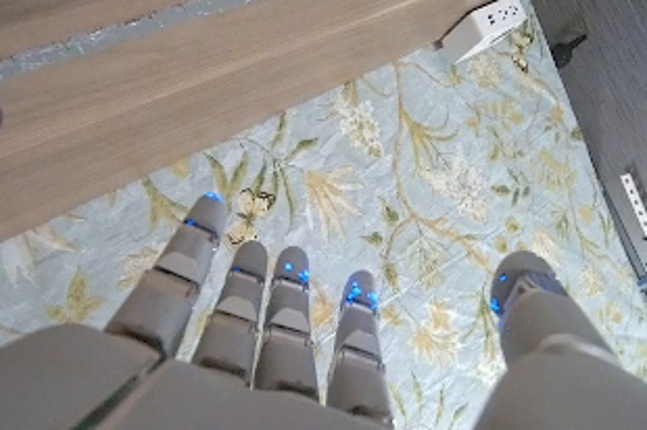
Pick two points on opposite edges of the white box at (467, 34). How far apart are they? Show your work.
Real size ≈ 15.6 cm
Edges: (438, 51), (522, 5)
Apparent size = √((522 - 438)² + (51 - 5)²) = 96 px
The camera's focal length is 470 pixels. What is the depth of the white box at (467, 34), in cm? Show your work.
Distance from the camera = focal length × real size / apparent size = 470 × 15.6 / 96 = 76.4 cm
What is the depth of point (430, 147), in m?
0.74
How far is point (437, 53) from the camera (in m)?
0.78
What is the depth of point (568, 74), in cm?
189.7
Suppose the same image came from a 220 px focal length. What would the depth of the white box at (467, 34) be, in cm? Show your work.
Distance from the camera = focal length × real size / apparent size = 220 × 15.6 / 96 = 35.8 cm
